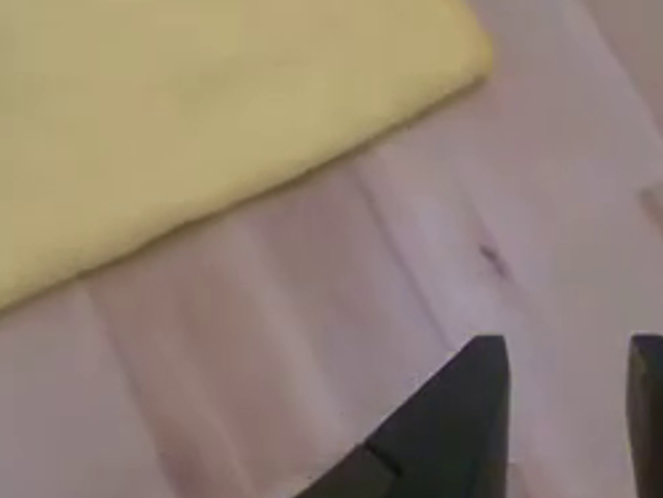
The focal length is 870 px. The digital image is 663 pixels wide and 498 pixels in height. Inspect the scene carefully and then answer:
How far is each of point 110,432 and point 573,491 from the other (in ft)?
0.411

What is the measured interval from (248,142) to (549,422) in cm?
12.2

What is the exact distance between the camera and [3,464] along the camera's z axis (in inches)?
9.13

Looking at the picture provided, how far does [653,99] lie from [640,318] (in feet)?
0.263

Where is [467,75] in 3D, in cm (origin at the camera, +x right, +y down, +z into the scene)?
(4.5, -5.7, 28.1)

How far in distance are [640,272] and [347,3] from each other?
0.130 metres

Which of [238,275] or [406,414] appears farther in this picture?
[238,275]

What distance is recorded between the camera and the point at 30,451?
0.233 metres

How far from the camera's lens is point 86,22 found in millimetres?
277

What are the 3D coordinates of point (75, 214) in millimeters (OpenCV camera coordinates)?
(-69, -10, 256)

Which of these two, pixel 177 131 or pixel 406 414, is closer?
pixel 406 414

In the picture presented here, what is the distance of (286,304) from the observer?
0.251 meters

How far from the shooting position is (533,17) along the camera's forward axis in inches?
11.53

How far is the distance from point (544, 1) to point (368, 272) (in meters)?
0.121

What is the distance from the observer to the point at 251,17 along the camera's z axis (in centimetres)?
28.3

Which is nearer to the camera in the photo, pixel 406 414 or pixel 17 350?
pixel 406 414

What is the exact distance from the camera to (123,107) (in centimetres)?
26.8

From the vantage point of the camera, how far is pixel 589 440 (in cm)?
24.3

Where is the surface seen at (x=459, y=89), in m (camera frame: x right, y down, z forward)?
(0.043, -0.053, 0.280)

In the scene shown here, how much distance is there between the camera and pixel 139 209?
0.257 m

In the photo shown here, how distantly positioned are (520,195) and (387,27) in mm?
72
